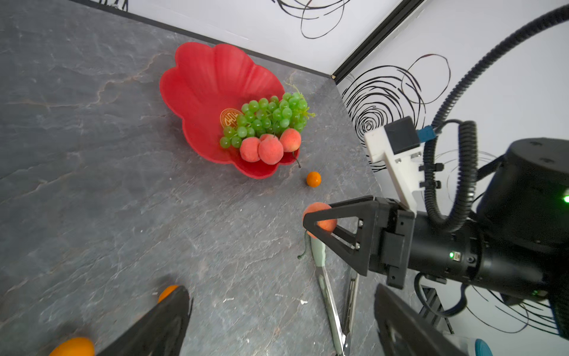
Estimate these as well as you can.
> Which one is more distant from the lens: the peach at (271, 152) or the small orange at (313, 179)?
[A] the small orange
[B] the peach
[A]
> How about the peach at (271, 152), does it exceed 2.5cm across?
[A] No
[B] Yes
[B]
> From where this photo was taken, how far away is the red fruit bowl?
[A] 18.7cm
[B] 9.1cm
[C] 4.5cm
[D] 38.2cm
[D]
